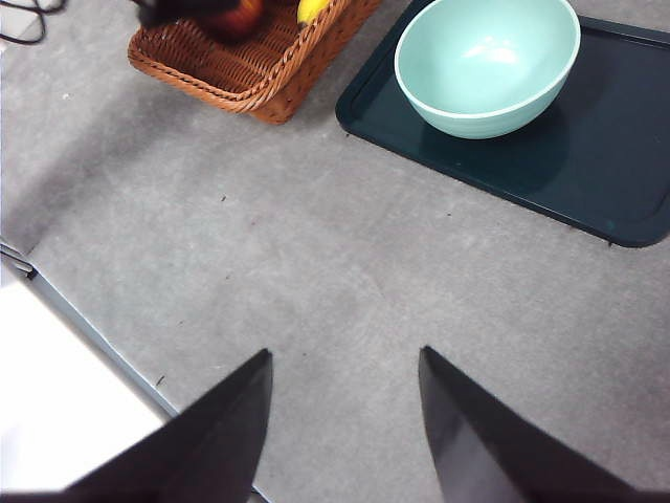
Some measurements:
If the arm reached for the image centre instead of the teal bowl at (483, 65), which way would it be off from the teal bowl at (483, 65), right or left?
Left
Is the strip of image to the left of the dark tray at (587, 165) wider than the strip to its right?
Yes
